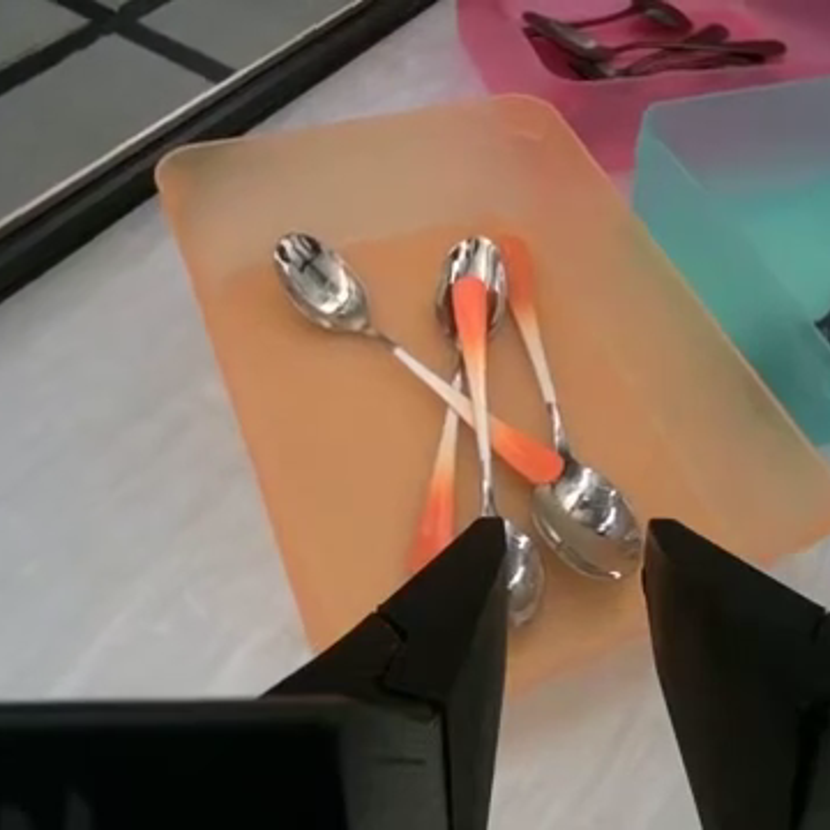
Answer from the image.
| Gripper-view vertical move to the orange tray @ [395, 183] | Up. |
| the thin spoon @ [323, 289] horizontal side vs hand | Left. |
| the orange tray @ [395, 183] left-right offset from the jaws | 0.066 m left. |
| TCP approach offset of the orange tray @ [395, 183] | 0.282 m. |
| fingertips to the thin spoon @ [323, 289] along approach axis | 0.241 m. |
